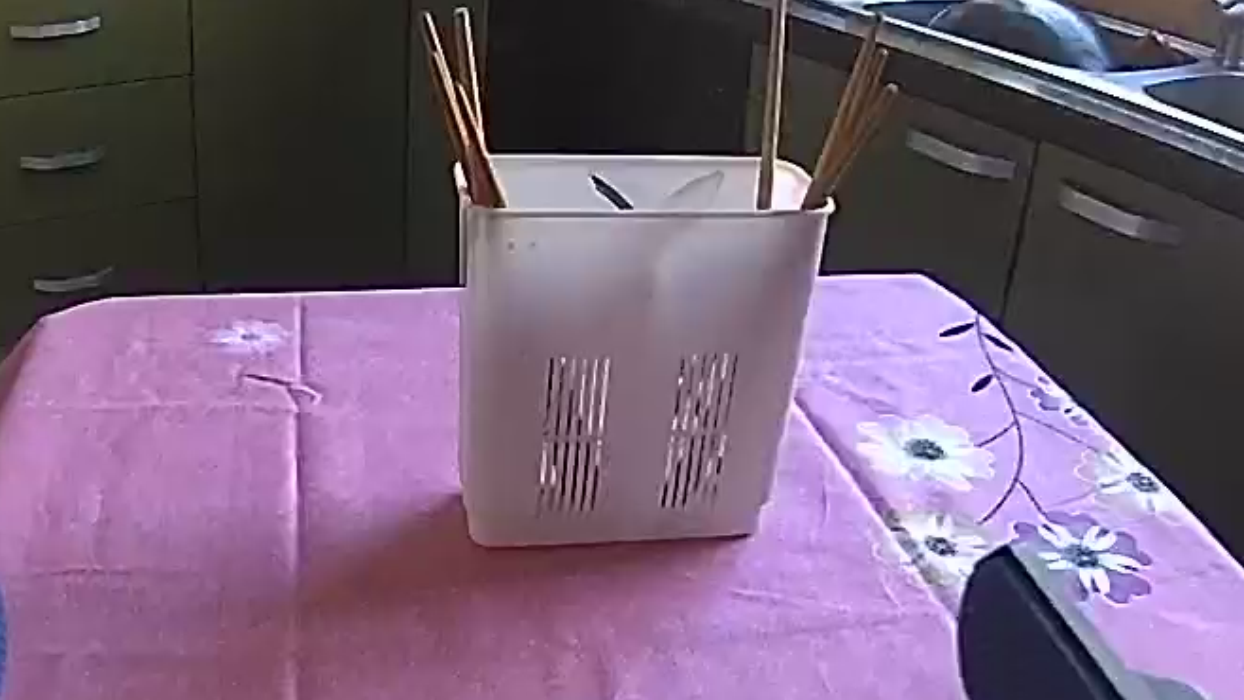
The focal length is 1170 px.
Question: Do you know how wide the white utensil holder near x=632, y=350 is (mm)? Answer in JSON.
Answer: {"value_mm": 138}

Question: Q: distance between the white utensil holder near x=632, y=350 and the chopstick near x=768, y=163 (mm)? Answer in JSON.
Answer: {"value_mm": 102}

